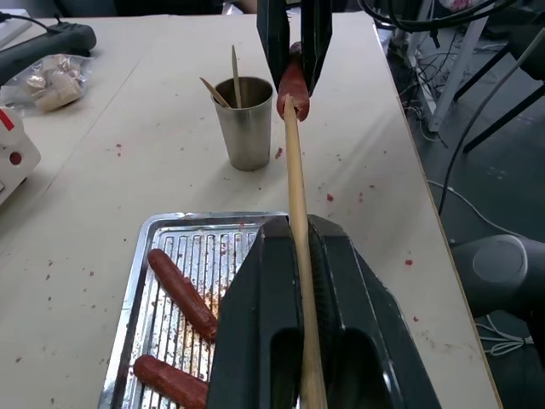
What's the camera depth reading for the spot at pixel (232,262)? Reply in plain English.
Estimated at 275 millimetres.
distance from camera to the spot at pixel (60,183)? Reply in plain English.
366 millimetres.
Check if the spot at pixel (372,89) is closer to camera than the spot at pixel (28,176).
no
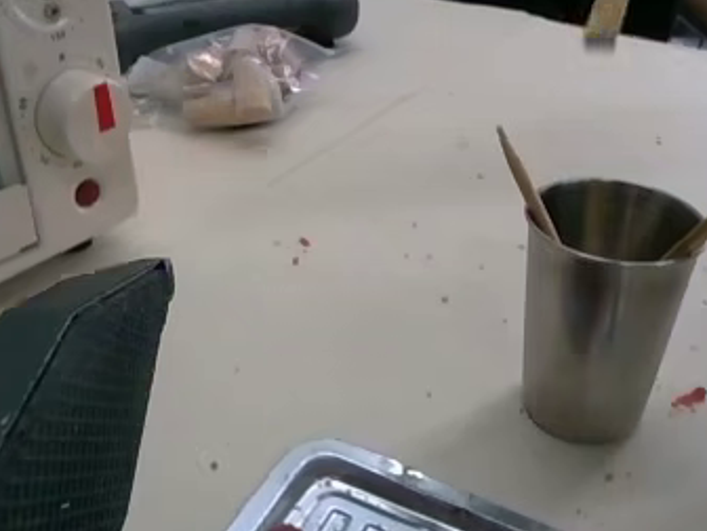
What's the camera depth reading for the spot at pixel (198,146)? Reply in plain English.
Estimated at 520 millimetres.
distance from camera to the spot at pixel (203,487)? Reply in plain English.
283 millimetres.
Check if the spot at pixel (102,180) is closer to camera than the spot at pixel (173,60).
yes
